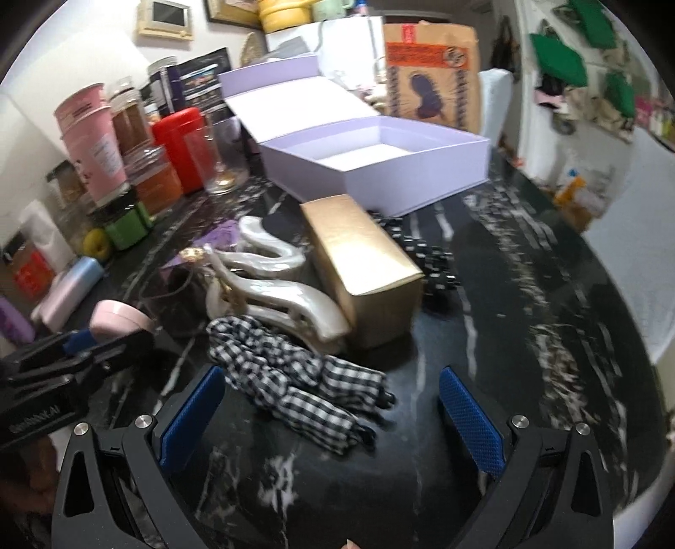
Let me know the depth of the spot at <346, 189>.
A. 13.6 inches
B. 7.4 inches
B.
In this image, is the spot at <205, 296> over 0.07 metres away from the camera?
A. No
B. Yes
B.
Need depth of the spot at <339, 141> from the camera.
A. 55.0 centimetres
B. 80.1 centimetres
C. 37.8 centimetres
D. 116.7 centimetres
C.
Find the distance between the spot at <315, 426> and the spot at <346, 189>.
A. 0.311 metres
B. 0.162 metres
B.
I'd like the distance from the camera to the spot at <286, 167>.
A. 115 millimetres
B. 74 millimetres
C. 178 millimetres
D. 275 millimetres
D.
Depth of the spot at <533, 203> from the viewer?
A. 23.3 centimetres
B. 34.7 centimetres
A.
